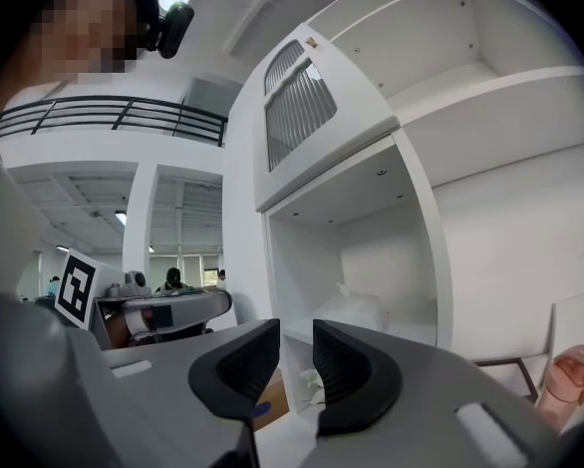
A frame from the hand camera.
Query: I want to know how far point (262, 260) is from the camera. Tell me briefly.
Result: Estimated at 0.80 m.
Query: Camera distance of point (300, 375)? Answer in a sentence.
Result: I'd estimate 0.23 m.
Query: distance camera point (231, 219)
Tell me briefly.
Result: 1.30 m or so.
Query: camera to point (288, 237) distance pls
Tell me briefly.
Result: Roughly 0.34 m.
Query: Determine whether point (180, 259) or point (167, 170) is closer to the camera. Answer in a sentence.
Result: Point (167, 170) is closer to the camera.
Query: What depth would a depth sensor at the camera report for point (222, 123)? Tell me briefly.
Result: Roughly 2.05 m.
